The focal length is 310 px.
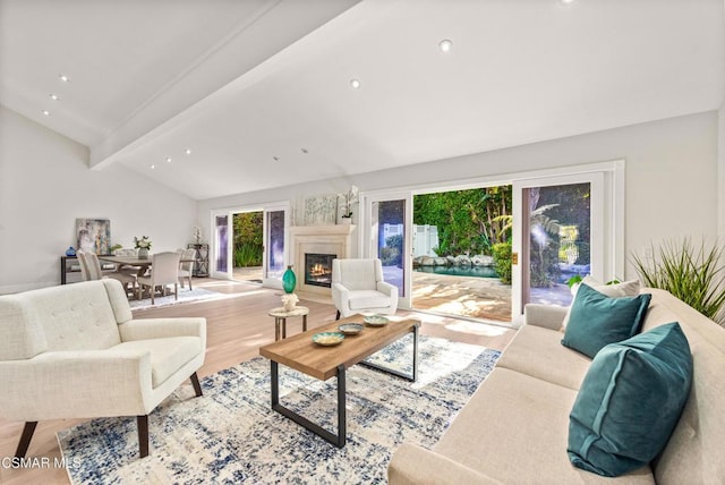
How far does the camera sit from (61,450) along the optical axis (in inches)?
64.3

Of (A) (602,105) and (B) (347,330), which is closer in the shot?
(B) (347,330)

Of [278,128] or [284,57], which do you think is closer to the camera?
[284,57]

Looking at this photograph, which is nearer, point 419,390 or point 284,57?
point 419,390

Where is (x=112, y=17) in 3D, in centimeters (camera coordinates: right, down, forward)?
(-258, -232, 316)

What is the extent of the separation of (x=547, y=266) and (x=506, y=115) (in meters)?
1.88

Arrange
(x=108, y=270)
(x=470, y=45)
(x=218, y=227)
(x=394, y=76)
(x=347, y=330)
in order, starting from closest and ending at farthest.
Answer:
(x=347, y=330)
(x=470, y=45)
(x=394, y=76)
(x=108, y=270)
(x=218, y=227)

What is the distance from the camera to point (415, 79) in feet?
10.4

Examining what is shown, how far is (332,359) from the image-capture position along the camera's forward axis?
175 cm

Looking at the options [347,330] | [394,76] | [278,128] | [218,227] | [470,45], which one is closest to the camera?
[347,330]

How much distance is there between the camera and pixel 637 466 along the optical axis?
0.88 metres

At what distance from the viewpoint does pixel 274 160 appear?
579 centimetres

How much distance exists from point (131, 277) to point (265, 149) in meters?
3.38

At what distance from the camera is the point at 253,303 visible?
5.36 meters

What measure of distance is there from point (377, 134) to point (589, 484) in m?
4.05

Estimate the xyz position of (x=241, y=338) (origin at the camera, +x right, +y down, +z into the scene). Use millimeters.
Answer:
(-1374, 1090, 3482)

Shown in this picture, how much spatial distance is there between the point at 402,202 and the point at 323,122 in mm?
1730

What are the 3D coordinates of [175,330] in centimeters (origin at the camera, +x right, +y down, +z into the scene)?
(-129, 61, 211)

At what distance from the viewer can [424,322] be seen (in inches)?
163

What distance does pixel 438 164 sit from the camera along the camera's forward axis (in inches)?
179

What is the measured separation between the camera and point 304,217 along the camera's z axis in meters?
6.49

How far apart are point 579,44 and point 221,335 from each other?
4450mm

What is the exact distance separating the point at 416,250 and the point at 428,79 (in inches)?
293
